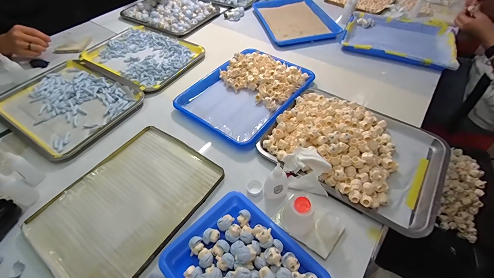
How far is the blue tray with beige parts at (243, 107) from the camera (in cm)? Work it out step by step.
Endpoints: (173, 104), (315, 76)
True size ≈ 38.6 cm
Size in pixels = √((315 - 173)² + (104 - 76)²) = 145 px
Focal length ≈ 230 px
Distance from the camera = focal length × true size / size in pixels = 230 × 38.6 / 145 = 61.2 cm
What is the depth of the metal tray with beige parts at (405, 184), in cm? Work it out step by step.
Endpoints: (274, 123), (439, 208)
True size ≈ 39.0 cm
Size in pixels = √((439 - 274)² + (208 - 123)²) = 186 px
Distance from the camera = focal length × true size / size in pixels = 230 × 39.0 / 186 = 48.2 cm
